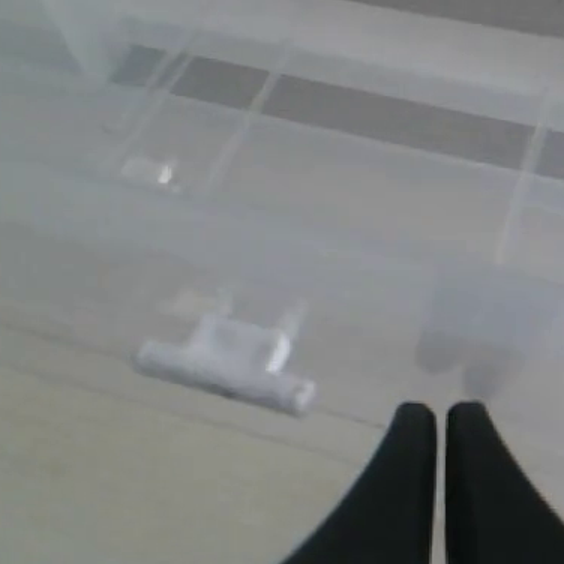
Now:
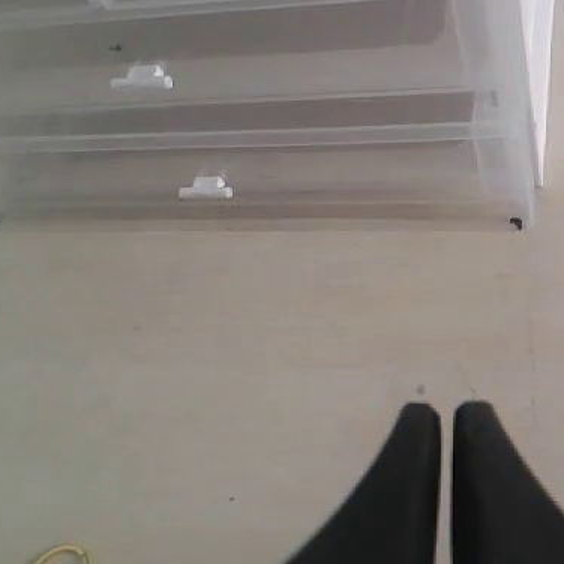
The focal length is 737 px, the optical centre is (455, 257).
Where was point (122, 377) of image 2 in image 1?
[42, 538]
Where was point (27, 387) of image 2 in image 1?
out of view
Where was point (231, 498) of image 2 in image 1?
out of view
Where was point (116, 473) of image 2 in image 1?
out of view
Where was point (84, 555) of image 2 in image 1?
out of view
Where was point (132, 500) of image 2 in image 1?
out of view
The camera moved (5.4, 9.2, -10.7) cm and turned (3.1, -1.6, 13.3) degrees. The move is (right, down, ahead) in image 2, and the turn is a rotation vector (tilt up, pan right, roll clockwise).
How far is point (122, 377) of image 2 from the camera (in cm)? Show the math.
Match in image 1: (42, 538)
Lens distortion: small
Without the rotation = (42, 538) rotated by (-3.1, 1.6, -13.3) degrees = (139, 667)
Parallax in y = 667 − 377 = 290 px
Pixels from centre = 667 − 257 = 410 px
Depth = (focal length × move down − pixels from centre × move ahead) ÷ parallax = (737 × 9.2 − 410 × (-10.7)) ÷ 290 = (6780.4 − (-4387)) ÷ 290 = 11167.4 ÷ 290 = 38.5 cm
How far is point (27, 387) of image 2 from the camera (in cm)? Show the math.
Match in image 1: out of view, so can't triangulate
Estimated depth ≈ 39.5 cm
